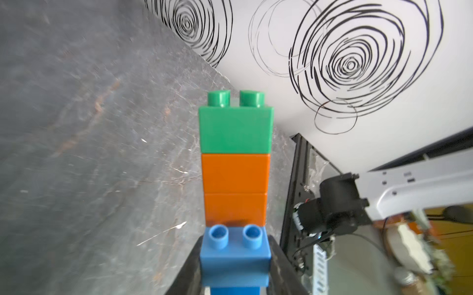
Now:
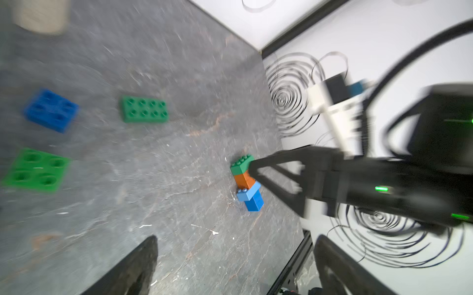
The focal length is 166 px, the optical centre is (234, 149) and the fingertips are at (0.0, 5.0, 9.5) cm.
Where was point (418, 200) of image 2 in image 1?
out of view
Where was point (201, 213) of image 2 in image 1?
[145, 223]
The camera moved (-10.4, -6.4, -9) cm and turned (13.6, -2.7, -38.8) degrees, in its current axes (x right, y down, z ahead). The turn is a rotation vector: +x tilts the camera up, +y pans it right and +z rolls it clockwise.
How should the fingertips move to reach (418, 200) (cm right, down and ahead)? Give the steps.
Same point in image 1: out of view, so can't triangulate
Depth by eye: about 15.5 cm
Right of the camera: about 17.3 cm
Down from the camera: about 4.5 cm
Offset = (right, down, depth) - fingertips = (17.3, 4.5, 15.5) - (0.0, 5.0, 9.5) = (17.3, -0.5, 6.0) cm
Between the fingers? no
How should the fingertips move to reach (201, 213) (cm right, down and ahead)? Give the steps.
Same point in image 1: (145, 223)
Lens distortion: small
Corrected for the turn = (145, 223) rotated by (-13.6, 2.7, 38.8) degrees = (106, 191)
Disparity in x = 106 - 201 = -95 px
Pixels from centre = 106 - 234 = -128 px
Depth = (focal length * move right - pixels from centre * move ahead) / disparity = (166 * (-10.4) - (-128) * (-9)) / (-95) = (-1726.4 - 1152) / (-95) = -2878.4 / (-95) = 30.3 cm
Right of the camera: about -6.1 cm
Down from the camera: about 11.1 cm
Offset = (right, down, depth) - fingertips = (-6.1, 11.1, 30.3) - (0.0, 5.0, 9.5) = (-6.1, 6.1, 20.8) cm
Between the fingers? no
